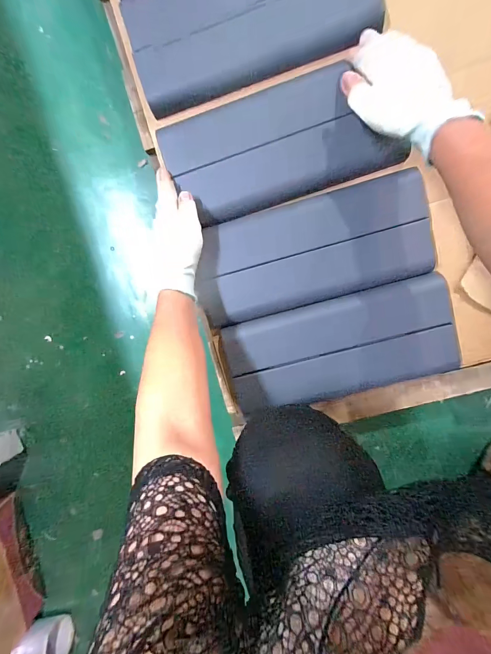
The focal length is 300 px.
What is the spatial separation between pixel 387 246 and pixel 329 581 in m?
0.377

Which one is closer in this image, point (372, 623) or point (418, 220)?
point (372, 623)

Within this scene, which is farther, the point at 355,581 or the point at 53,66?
the point at 53,66

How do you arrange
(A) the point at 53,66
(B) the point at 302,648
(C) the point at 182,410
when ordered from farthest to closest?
(A) the point at 53,66, (C) the point at 182,410, (B) the point at 302,648

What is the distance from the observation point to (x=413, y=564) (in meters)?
0.190

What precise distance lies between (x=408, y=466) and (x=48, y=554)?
80.7 cm

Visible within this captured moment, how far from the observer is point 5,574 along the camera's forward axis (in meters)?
0.606

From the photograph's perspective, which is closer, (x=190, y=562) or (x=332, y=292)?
(x=190, y=562)

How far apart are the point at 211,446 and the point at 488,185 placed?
1.138 feet

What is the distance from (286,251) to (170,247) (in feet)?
0.532

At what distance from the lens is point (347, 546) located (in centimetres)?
20.5

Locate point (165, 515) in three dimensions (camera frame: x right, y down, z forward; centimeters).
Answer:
(-5.7, 13.5, 21.4)

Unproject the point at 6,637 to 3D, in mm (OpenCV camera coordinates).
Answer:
(-464, 604, 581)

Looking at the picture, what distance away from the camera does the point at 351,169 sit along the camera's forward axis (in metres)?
0.419

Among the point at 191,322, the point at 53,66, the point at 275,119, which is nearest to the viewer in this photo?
the point at 191,322

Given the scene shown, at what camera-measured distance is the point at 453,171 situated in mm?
278

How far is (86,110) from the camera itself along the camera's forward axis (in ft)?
1.800

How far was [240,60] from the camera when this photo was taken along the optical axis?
15.90 inches

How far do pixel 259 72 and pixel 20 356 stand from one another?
27.74 inches

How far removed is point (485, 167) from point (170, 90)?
1.289 feet

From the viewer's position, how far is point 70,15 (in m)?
0.515

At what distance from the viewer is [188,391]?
1.058 ft

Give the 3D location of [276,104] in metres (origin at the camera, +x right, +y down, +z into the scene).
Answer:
(0.043, -0.310, 0.412)
